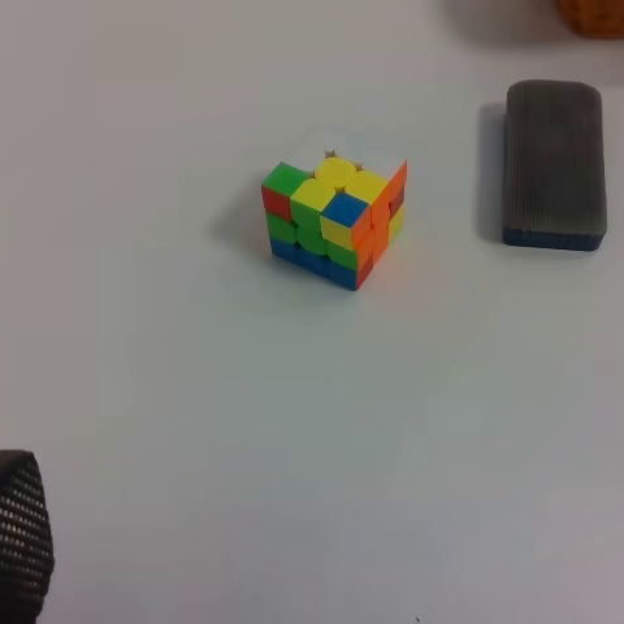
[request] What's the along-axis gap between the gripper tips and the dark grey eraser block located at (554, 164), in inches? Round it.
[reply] 9 inches
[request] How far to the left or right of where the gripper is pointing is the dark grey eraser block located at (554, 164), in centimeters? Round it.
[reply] right by 8 centimeters
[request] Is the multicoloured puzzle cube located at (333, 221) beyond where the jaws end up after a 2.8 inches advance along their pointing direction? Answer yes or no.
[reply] yes
